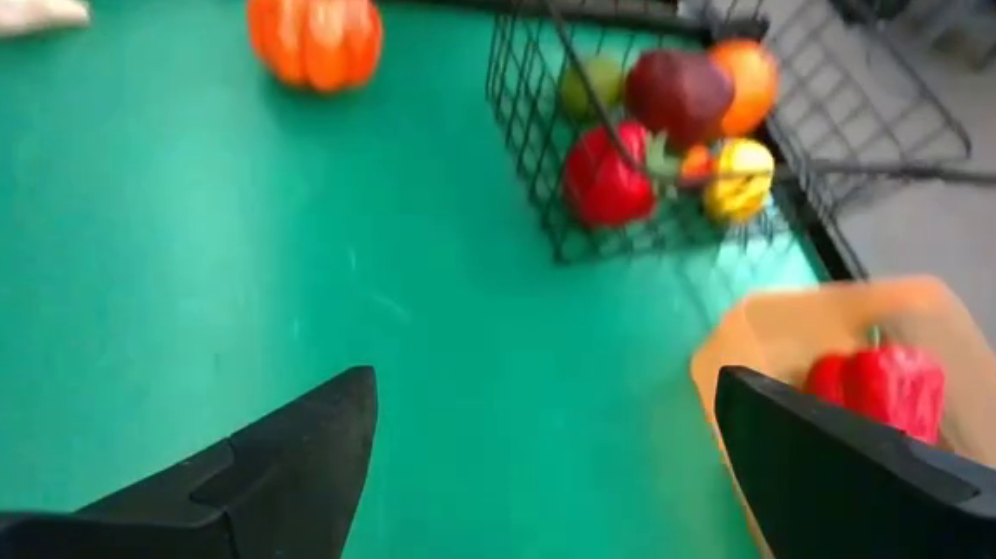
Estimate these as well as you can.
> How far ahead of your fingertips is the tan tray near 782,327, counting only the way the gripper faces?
24.3 cm
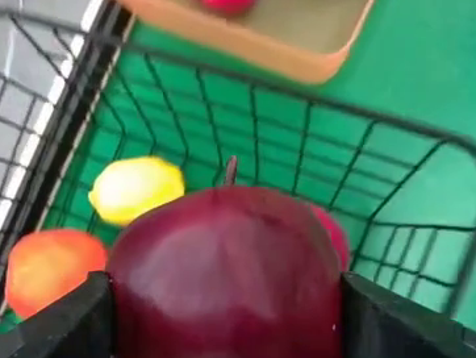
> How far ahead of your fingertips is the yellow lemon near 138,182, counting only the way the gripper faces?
18.3 cm
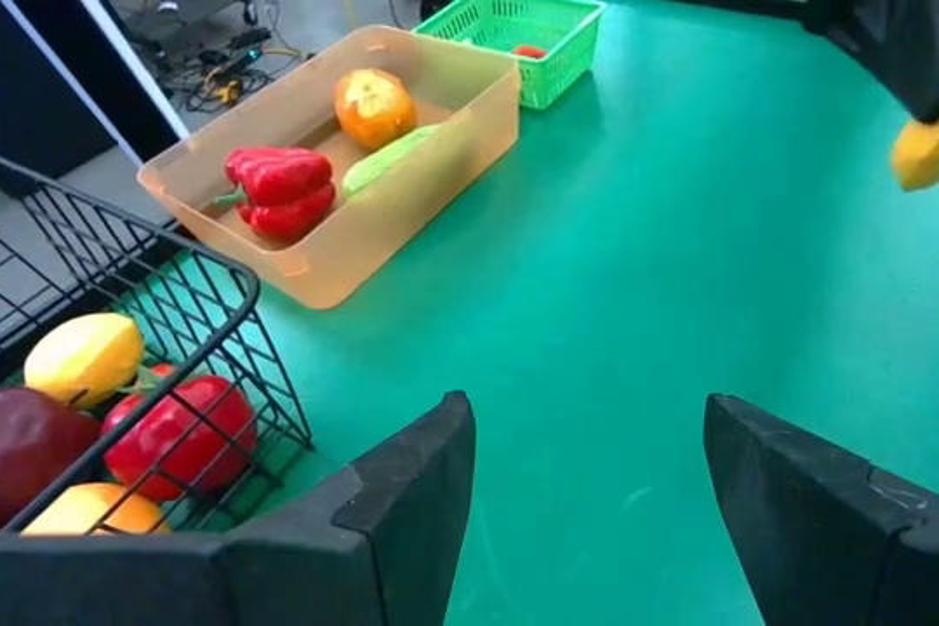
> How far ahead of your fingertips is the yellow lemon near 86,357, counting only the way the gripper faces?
21.2 cm
